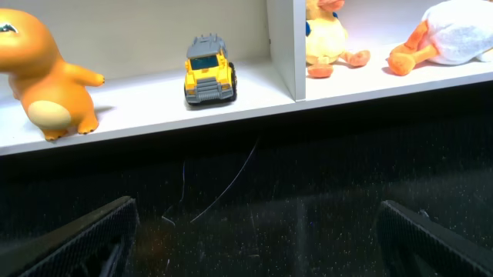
The forward offset of the yellow truck seen at 209,70 from the gripper's fingertips along the tool axis is 23 cm.
Aiming the end effector at the yellow plush duck seen at 327,38 requires, in the camera image, a move up.
For the fingers to line up with the yellow plush duck seen at 327,38, the hand should shift 10 cm to the right.
In the wrist camera view, aligning the jaws with the yellow truck seen at 209,70 takes a move of 5 cm to the left and 2 cm up.
The forward distance from the fingertips along the gripper's pointing direction to the yellow plush duck seen at 327,38 is 31 cm.
To face the white plush bird seen at 454,35 head-on, the arm should shift in its camera frame up.
Measured sideways from the fingers, the position of the white plush bird seen at 454,35 is 23 cm to the right.
Along where the gripper points, the separation between its tips and the white plush bird seen at 454,35 is 25 cm.
